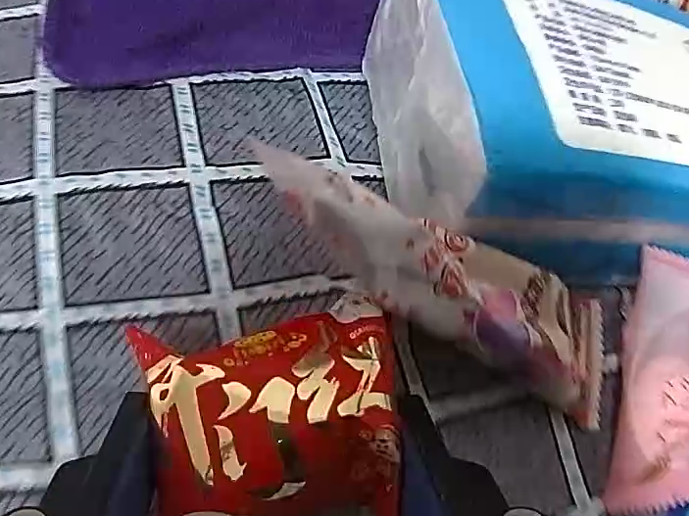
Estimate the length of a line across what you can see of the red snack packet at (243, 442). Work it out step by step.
True size ≈ 4.3 cm
Endpoints: (158, 454), (397, 421)
Apparent size = sqrt((397 - 158)^2 + (454 - 421)^2) = 241 px
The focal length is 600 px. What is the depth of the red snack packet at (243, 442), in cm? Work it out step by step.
Depth = focal length * true size / apparent size = 600 * 4.3 / 241 = 10.7 cm
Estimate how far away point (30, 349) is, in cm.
13.2
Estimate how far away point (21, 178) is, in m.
0.155
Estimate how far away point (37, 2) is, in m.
0.190
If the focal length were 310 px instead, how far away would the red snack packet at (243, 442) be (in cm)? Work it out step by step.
Depth = focal length * true size / apparent size = 310 * 4.3 / 241 = 5.5 cm
